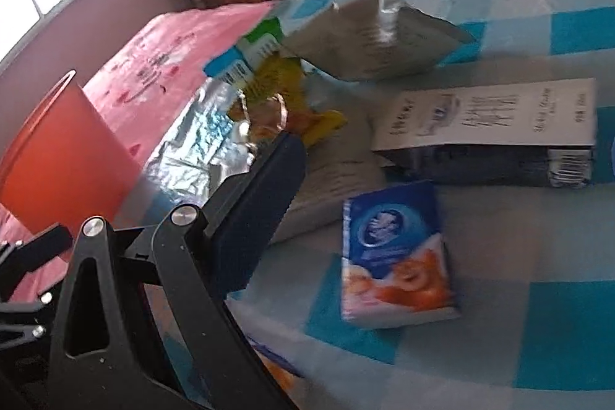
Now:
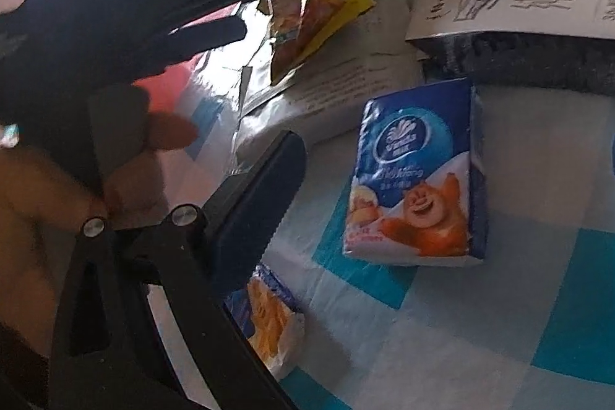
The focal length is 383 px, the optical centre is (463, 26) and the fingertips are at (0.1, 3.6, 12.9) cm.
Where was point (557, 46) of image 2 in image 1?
[500, 153]
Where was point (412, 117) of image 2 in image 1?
[391, 210]
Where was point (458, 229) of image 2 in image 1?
[441, 289]
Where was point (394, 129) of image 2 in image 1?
[375, 220]
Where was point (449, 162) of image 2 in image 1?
[426, 241]
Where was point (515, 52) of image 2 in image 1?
[467, 159]
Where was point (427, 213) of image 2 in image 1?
[415, 280]
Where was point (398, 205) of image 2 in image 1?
[388, 276]
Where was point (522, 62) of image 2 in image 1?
[473, 166]
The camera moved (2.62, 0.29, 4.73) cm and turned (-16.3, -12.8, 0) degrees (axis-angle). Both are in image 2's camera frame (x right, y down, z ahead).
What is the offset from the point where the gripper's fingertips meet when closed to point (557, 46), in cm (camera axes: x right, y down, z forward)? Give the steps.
In image 1: (500, 153)
Lens distortion: small
Corrected for the turn = (500, 153) rotated by (16.3, 12.8, 0) degrees = (586, 42)
Parallax in x = 586 − 557 = 29 px
Pixels from centre = 586 − 463 = 123 px
Depth = (focal length × move right − pixels from centre × move ahead) / parallax = (383 × 2.62 − 123 × 4.73) / 29 = (1003.46 − 581.79) / 29 = 421.67 / 29 = 14.5 cm
Right of the camera = (x − centre x) × depth / focal length = (557 − 463) × 14.5 / 383 = 3.6 cm
Down from the camera = (y − centre y) × depth / focal length = (46 − 26) × 14.5 / 383 = 0.8 cm
From the fingertips = (right, down, depth) − fingertips = (3.6, 0.8, 14.5) − (0.1, 3.6, 12.9) = (3.5, -2.8, 1.6) cm
Is that point where the fingertips would close? no
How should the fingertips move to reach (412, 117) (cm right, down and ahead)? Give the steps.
In image 1: (391, 210)
Lens distortion: too large to triangulate
Estimated depth ≈ 15.3 cm
Right of the camera = (x − centre x) × depth / focal length = (412 − 463) × 15.3 / 383 = -2.0 cm
Down from the camera = (y − centre y) × depth / focal length = (117 − 26) × 15.3 / 383 = 3.6 cm
From the fingertips = (right, down, depth) − fingertips = (-2.0, 3.6, 15.3) − (0.1, 3.6, 12.9) = (-2.1, 0.0, 2.4) cm
Is that point where the fingertips would close? no
